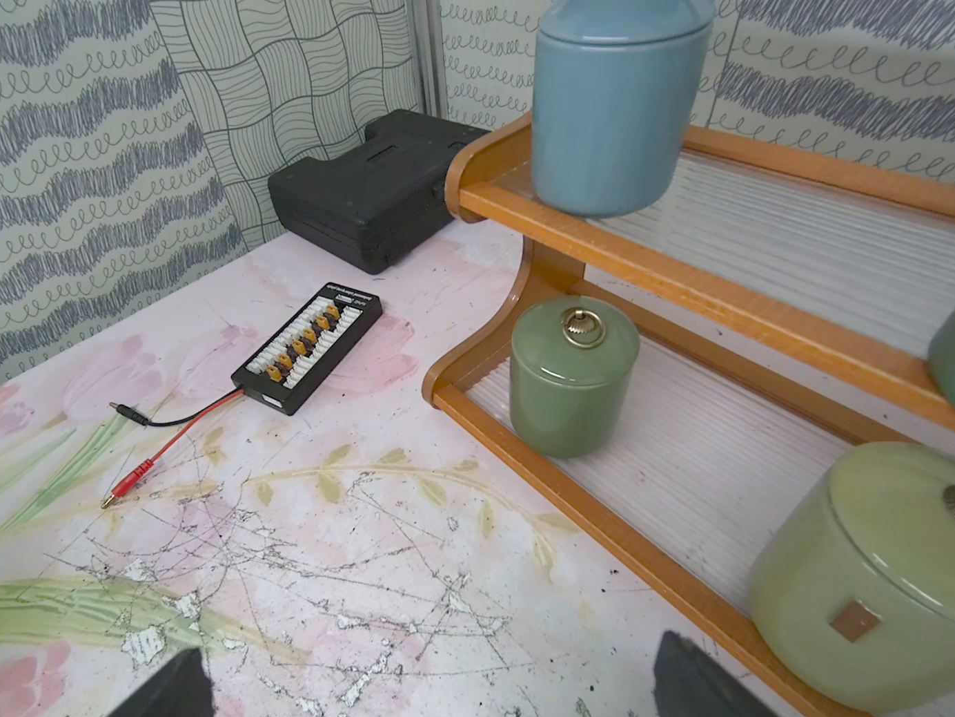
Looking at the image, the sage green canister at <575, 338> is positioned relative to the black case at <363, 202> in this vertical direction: down.
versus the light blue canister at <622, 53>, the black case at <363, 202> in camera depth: farther
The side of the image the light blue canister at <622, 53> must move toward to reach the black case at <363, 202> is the left.
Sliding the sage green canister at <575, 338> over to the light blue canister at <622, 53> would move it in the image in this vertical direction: up.
